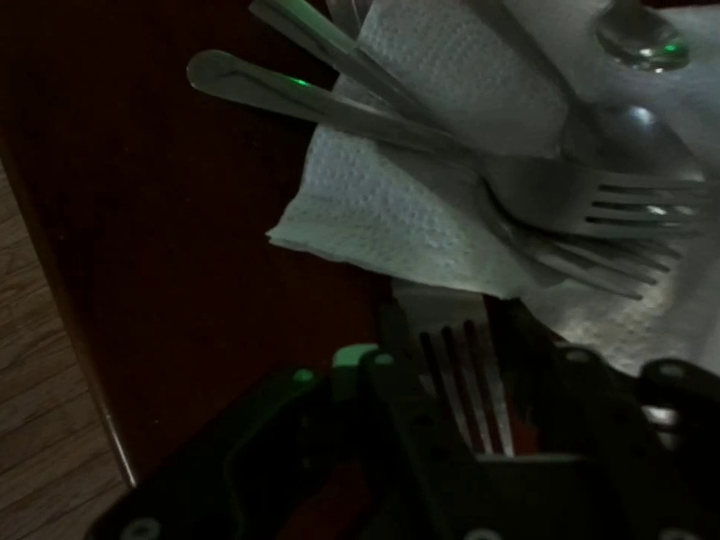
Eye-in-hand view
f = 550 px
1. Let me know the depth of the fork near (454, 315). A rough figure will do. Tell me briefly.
The fork near (454, 315) is at a depth of 7 inches.
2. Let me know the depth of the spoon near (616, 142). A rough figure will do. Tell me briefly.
The spoon near (616, 142) is at a depth of 7 inches.
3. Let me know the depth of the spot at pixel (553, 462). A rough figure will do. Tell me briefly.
The spot at pixel (553, 462) is at a depth of 4 inches.
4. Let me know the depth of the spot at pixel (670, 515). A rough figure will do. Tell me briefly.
The spot at pixel (670, 515) is at a depth of 3 inches.
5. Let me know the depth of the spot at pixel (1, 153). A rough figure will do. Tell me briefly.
The spot at pixel (1, 153) is at a depth of 8 inches.
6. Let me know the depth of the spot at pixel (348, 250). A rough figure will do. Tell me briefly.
The spot at pixel (348, 250) is at a depth of 7 inches.
